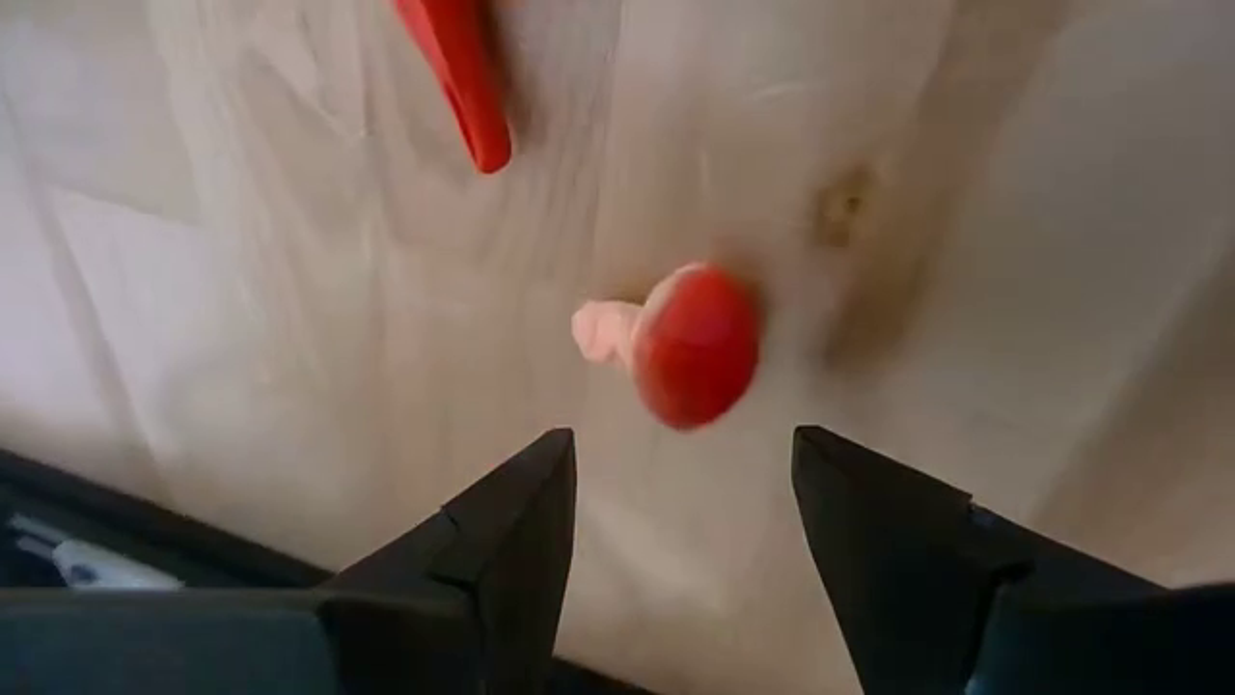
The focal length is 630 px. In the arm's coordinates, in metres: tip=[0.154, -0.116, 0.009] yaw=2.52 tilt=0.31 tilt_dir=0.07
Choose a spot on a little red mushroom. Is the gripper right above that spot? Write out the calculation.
Little red mushroom: at (680, 346)
Where the gripper would land: (696, 401)
Offset right in the image ≈ -0.001 m
Offset up in the image ≈ 0.024 m
Image right, in the arm's axes = (cos(yaw), sin(yaw)) = (cos(2.52), sin(2.52)) = (-0.813, 0.582)
Image up, in the arm's axes = (-sin(yaw), cos(yaw)) = (-0.582, -0.813)
Move = offset right × image right + offset up × image up = -0.001 × (-0.813, 0.582) + 0.024 × (-0.582, -0.813) = (-0.013, -0.020) m
Goal = tip + move = (0.154, -0.116) + (-0.013, -0.020) = (0.141, -0.136) m
Length of the move = √((-0.013)² + (-0.020)²) = 0.024 m
Lined up (within 0.02 m)? 0.024 ≥ 0.02, so no
